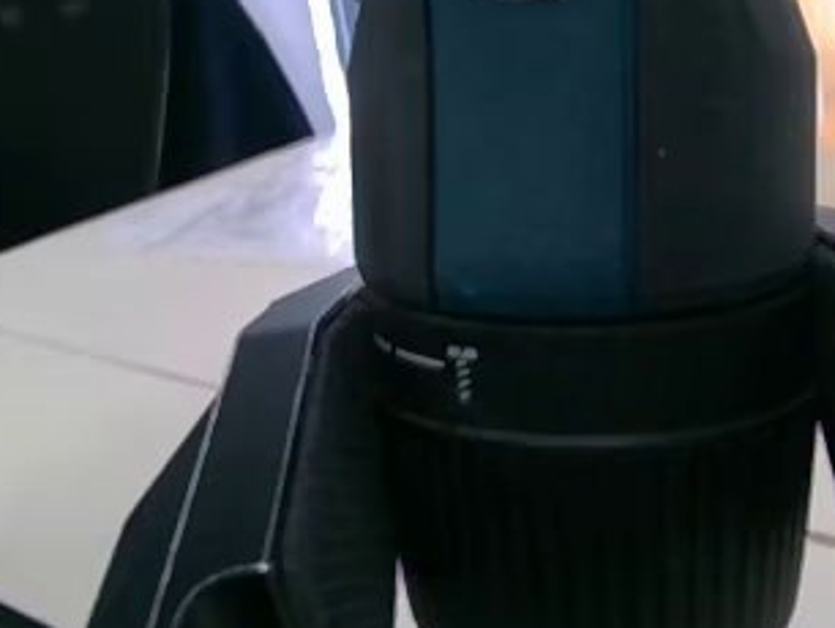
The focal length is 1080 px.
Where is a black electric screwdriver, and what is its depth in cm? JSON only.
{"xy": [582, 72], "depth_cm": 7.5}
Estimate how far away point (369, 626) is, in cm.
7.9
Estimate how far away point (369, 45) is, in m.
0.079
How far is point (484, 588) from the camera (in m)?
0.084
